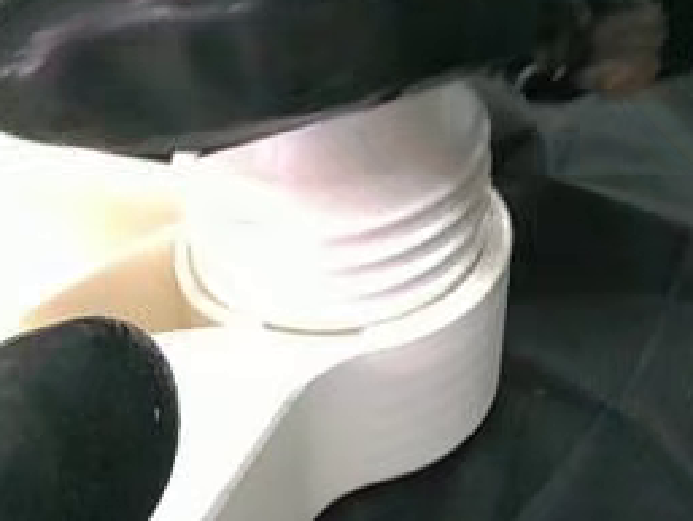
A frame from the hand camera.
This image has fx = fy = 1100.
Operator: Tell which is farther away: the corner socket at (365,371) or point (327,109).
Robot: The corner socket at (365,371), by depth.
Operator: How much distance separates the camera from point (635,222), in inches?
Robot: Around 8.9 inches.
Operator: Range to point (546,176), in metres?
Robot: The camera is 0.240 metres from point (546,176).
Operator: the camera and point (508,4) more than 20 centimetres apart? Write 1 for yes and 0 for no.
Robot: 0
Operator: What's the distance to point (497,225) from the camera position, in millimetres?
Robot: Point (497,225) sits about 170 millimetres away.
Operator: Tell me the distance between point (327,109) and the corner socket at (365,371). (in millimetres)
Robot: They're about 62 millimetres apart.
